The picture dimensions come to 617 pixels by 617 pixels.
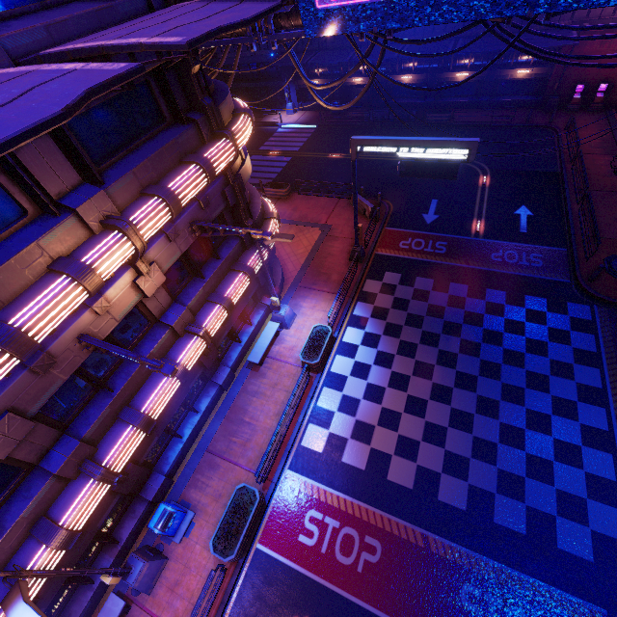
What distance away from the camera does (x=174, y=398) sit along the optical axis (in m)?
11.9

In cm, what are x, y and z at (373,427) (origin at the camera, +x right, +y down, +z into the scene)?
(277, 506, 1311)

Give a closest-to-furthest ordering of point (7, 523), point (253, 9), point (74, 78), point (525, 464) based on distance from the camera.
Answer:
1. point (74, 78)
2. point (253, 9)
3. point (7, 523)
4. point (525, 464)

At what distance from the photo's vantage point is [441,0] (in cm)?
1024

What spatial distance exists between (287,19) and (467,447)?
18.9 meters

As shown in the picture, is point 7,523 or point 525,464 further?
point 525,464

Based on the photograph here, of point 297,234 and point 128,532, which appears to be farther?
point 297,234

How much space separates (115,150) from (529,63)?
35.8 m

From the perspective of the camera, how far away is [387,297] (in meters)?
17.4

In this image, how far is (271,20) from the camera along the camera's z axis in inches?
501

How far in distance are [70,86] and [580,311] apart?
1994 centimetres

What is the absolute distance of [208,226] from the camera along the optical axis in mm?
10414

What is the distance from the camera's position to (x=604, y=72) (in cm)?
2542

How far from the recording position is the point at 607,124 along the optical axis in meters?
25.0

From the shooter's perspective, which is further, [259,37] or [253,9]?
[259,37]

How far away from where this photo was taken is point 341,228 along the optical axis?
853 inches

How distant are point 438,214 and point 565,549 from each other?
1834 cm

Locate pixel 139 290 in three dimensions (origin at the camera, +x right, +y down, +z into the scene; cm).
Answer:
(-518, -55, 945)

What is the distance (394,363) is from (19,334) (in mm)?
13327

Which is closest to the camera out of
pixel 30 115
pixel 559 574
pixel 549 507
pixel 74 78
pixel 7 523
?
pixel 30 115

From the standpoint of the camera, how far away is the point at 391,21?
11195 millimetres

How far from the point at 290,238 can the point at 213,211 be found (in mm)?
3083

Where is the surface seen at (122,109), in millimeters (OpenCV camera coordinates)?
(-5156, -5531, 8570)
